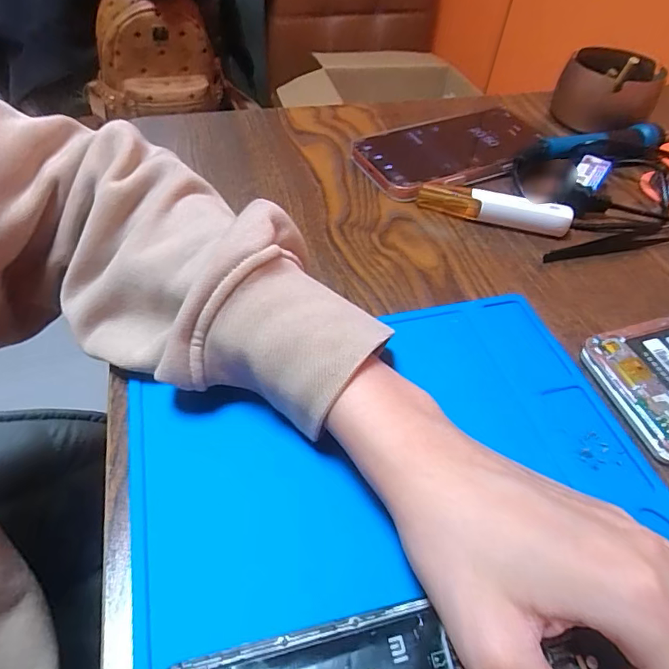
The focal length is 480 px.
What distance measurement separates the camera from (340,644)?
167 millimetres

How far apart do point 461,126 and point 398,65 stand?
69.0 centimetres

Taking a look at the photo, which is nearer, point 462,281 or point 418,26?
point 462,281

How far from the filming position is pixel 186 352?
0.205 meters

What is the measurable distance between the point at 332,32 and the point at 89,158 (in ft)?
3.533

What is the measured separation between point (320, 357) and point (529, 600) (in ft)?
0.353

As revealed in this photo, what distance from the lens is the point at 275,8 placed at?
1052 mm

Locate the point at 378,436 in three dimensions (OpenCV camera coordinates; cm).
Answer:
(1.7, 3.9, 18.2)

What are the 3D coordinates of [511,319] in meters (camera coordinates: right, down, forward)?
(0.104, -0.009, 0.284)

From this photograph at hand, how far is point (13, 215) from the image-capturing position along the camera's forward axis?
22.3cm

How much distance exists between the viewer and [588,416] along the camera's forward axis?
9.56 inches

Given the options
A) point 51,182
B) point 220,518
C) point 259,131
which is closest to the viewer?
point 220,518

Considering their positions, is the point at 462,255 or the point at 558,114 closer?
the point at 462,255

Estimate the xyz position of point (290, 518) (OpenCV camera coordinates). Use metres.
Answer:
(-0.019, 0.077, 0.202)

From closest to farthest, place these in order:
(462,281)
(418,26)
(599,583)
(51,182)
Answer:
(599,583)
(51,182)
(462,281)
(418,26)

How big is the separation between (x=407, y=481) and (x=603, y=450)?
11.6 cm

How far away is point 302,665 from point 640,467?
0.568 ft

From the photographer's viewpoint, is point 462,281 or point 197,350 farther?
point 462,281

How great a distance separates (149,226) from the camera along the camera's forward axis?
231 millimetres

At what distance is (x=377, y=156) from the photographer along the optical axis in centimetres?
38.1

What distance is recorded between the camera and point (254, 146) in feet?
1.314

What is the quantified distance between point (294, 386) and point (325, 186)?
21.6 cm

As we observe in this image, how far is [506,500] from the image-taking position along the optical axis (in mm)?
165
